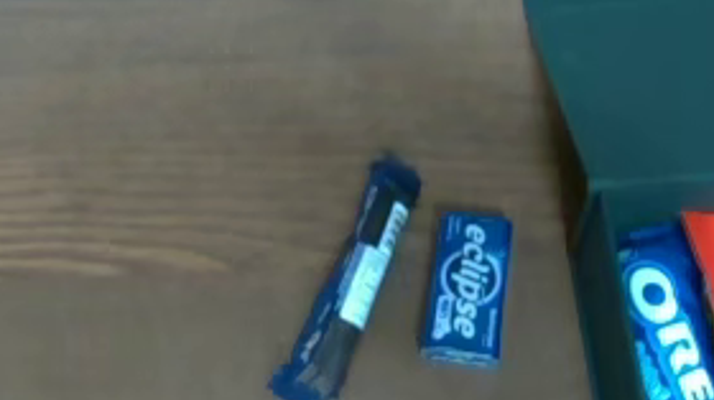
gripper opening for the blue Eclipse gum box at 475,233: 1.4 inches.
